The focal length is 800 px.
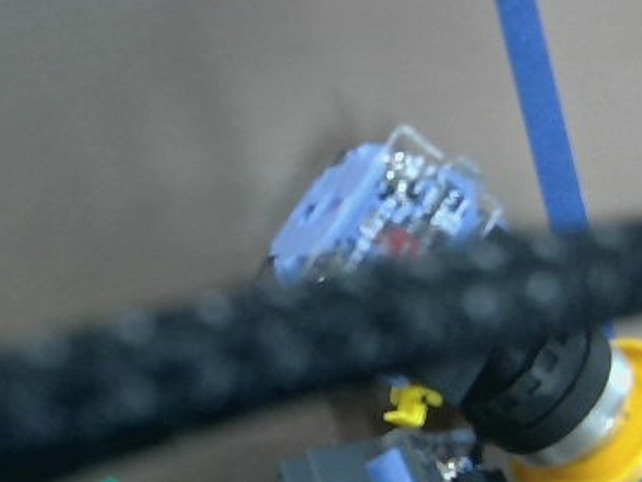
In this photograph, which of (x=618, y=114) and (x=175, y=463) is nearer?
(x=175, y=463)

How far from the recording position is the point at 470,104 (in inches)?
6.96

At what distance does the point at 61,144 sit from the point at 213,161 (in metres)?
0.029

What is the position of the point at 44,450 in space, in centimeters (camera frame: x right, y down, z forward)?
(-4.9, 3.7, 13.6)

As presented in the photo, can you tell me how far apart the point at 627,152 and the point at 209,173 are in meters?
0.099

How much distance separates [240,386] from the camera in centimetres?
15.0

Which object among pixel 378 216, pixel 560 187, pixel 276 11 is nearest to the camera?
pixel 378 216

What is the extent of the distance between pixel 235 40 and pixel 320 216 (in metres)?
0.040

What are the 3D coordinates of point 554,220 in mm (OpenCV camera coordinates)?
(52, -4, 186)

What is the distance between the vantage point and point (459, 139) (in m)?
0.176

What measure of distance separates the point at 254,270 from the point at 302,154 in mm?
25

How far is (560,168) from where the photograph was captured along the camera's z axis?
186mm

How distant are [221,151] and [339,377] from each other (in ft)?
0.161

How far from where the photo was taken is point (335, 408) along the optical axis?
0.546 ft

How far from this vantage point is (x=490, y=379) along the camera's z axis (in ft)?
0.479

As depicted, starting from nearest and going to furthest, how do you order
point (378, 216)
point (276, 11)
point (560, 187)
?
point (378, 216) < point (276, 11) < point (560, 187)

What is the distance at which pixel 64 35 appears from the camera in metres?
0.145

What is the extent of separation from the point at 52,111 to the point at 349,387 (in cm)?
7.6

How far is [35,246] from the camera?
14.3 centimetres

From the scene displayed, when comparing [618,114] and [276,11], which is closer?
[276,11]

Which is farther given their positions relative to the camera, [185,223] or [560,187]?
[560,187]

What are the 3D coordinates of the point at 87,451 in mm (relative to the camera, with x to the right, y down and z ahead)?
(-43, 39, 142)

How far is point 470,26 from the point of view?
0.176 meters
